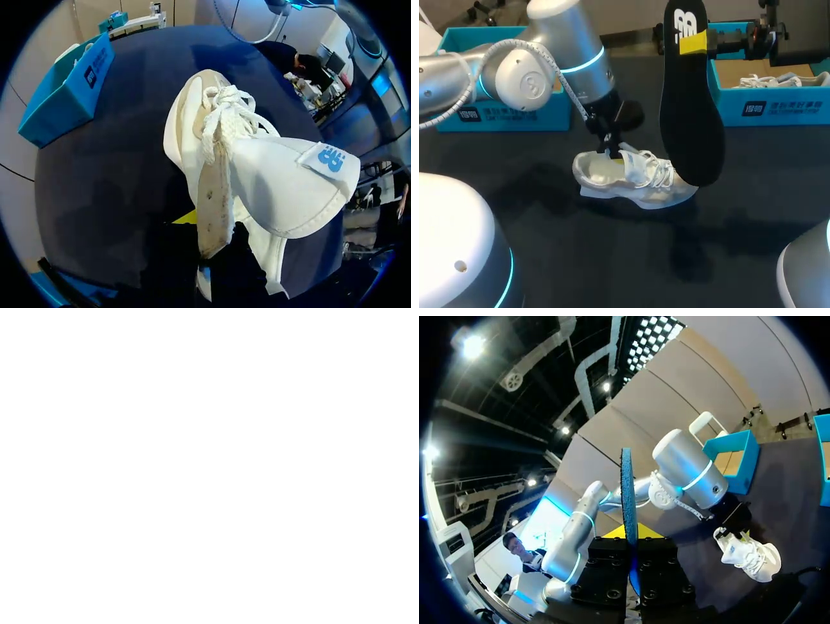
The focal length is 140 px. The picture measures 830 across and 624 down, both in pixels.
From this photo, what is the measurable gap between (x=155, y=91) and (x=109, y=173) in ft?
0.73

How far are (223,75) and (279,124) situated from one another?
210 mm

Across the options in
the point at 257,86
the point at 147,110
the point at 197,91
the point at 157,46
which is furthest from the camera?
the point at 157,46

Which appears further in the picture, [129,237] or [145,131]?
[145,131]

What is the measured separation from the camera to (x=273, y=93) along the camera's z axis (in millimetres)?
342

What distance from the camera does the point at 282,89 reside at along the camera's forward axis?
1.180 ft

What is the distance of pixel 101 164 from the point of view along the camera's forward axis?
22.1 cm

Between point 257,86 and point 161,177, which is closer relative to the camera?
point 161,177

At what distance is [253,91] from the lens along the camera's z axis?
0.33 meters

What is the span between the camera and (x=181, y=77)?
32.1 centimetres

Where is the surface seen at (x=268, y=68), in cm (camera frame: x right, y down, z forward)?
(25.0, -34.4, 39.9)

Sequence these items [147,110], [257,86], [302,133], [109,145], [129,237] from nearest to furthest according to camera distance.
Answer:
[129,237], [109,145], [147,110], [302,133], [257,86]

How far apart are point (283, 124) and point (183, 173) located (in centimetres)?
27.7

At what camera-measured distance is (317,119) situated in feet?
2.96

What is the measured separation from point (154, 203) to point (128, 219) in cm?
6.1

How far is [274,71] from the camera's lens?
397 mm

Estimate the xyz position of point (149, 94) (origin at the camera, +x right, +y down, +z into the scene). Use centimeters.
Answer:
(-13.5, -15.6, 29.1)

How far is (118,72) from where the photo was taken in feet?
1.04

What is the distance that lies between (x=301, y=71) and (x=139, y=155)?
3.720 ft

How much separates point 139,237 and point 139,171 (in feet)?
0.40

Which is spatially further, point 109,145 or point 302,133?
point 302,133

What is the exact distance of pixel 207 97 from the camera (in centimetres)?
12.0

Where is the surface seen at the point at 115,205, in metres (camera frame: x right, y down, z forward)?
(-0.164, 0.089, 0.200)
